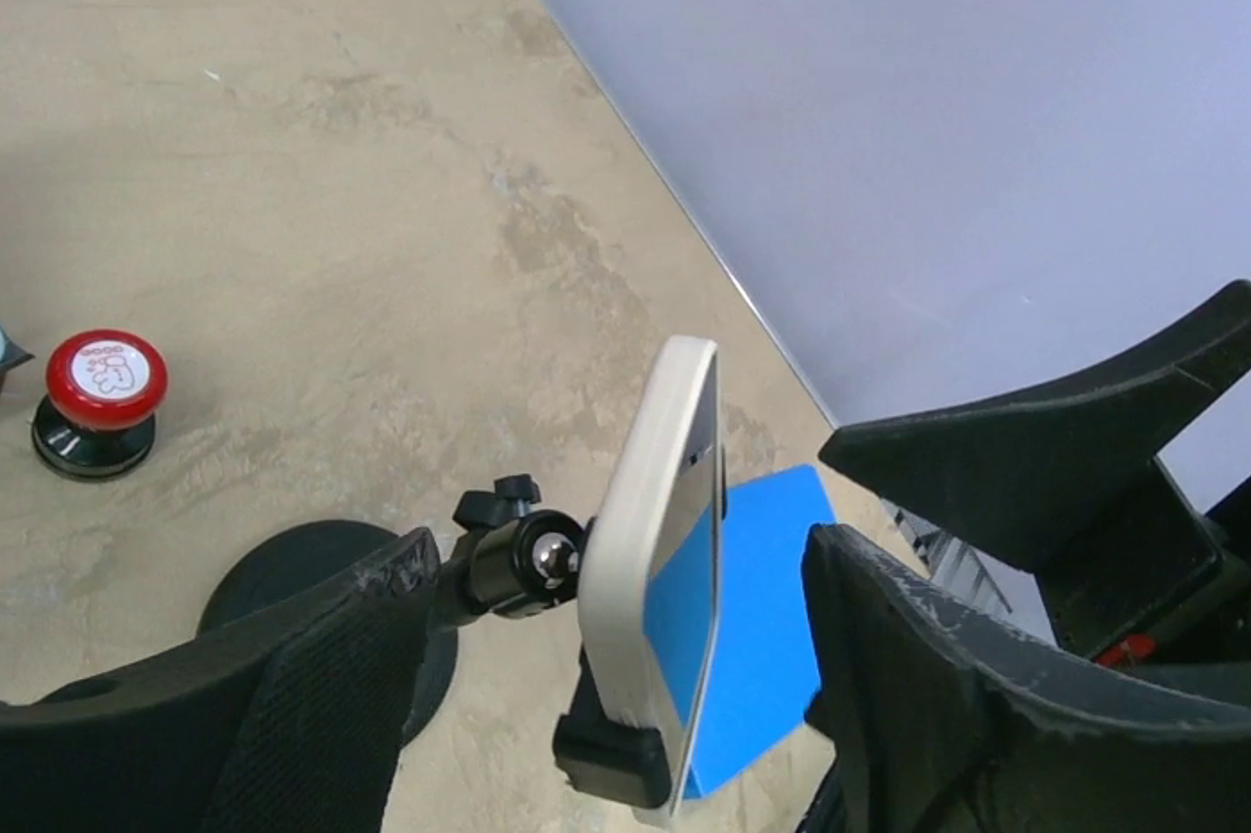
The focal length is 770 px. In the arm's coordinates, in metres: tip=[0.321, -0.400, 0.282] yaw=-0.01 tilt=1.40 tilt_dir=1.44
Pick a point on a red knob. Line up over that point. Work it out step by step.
Red knob: pixel (104, 378)
Going straight down, the gripper lands at: (636, 543)
Offset right in the image ~ -0.106 m
Offset up in the image ~ 0.093 m
Image right, in the arm's axes = (cos(yaw), sin(yaw)) = (cos(-0.01), sin(-0.01)) = (1.000, -0.010)
Image up, in the arm's axes = (-sin(yaw), cos(yaw)) = (0.010, 1.000)
Move = offset right * image right + offset up * image up = -0.106 * (1.000, -0.010) + 0.093 * (0.010, 1.000) = (-0.105, 0.094) m
New position = tip + move = (0.321, -0.400) + (-0.105, 0.094) = (0.216, -0.306) m
Length of the move = sqrt((-0.105)**2 + 0.094**2) = 0.141 m
Lined up before moving (within 0.02 m)? 0.141 >= 0.02, so no
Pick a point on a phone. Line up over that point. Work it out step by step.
Phone: pixel (651, 571)
Going straight down, the gripper lands at: (636, 543)
Offset right in the image ~ -0.002 m
Offset up in the image ~ -0.008 m
Image right, in the arm's axes = (cos(yaw), sin(yaw)) = (cos(-0.01), sin(-0.01)) = (1.000, -0.010)
Image up, in the arm's axes = (-sin(yaw), cos(yaw)) = (0.010, 1.000)
Move = offset right * image right + offset up * image up = -0.002 * (1.000, -0.010) + (-0.008) * (0.010, 1.000) = (-0.002, -0.008) m
New position = tip + move = (0.321, -0.400) + (-0.002, -0.008) = (0.319, -0.408) m
Length of the move = sqrt((-0.002)**2 + (-0.008)**2) = 0.008 m
Lined up before moving (within 0.02 m)? 0.008 < 0.02, so yes
